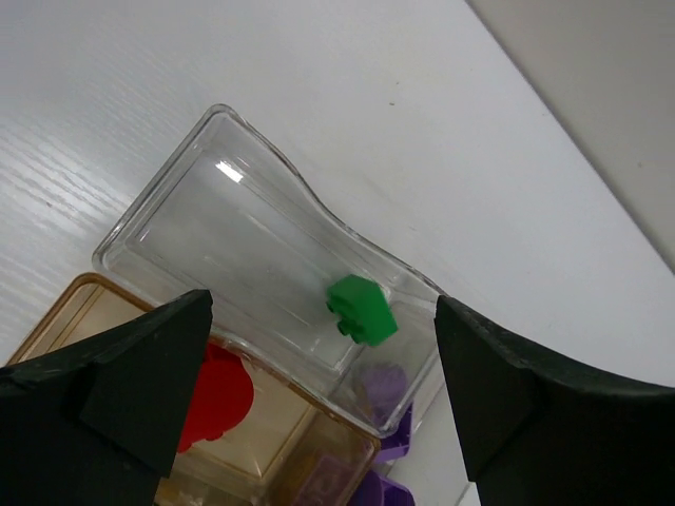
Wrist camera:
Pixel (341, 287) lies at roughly 25 centimetres from the camera.
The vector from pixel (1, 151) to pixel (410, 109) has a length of 22 centimetres.
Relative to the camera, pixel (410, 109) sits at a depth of 27 centimetres.
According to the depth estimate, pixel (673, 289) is 41 centimetres from the camera.
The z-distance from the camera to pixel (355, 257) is 26 centimetres.
